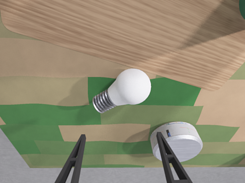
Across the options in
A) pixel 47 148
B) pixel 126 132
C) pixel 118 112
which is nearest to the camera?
pixel 118 112

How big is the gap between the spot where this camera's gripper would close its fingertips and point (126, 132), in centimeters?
14.0

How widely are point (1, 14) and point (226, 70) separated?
10.68 inches

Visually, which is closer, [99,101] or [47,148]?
[99,101]

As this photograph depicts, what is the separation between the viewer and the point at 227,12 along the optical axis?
0.153 meters

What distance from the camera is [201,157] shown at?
33.5 centimetres

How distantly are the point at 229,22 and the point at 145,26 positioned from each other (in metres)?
0.090

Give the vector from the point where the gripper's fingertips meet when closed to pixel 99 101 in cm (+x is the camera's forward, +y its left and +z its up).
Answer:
(4.7, 2.8, 2.8)

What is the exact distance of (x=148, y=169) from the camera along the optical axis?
225.8cm

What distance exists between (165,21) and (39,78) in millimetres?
173

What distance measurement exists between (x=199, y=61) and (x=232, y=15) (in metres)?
0.056

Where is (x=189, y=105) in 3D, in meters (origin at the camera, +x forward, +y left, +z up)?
(0.234, -0.107, -0.022)

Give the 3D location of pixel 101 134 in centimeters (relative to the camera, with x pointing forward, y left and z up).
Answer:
(27.6, 3.9, -8.2)

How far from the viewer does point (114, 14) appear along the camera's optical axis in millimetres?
152

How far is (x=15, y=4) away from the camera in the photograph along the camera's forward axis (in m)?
0.145

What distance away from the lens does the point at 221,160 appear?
0.348 metres

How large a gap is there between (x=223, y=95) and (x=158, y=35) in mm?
145

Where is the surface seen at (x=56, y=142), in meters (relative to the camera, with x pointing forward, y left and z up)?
(0.287, 0.129, -0.099)

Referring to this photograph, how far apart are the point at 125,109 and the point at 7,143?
7.059 feet

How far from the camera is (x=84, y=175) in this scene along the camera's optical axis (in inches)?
92.76

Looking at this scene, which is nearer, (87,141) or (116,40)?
(116,40)

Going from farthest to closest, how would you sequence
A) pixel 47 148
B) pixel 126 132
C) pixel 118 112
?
pixel 47 148, pixel 126 132, pixel 118 112

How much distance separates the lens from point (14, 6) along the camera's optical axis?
146 millimetres

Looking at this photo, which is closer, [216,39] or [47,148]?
[216,39]

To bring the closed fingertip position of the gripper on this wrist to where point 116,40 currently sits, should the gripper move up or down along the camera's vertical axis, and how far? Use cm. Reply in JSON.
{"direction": "up", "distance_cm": 10.0}

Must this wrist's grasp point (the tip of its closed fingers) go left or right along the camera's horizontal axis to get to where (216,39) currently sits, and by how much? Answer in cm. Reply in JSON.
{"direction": "right", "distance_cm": 11.0}

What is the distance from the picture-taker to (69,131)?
26.8 cm
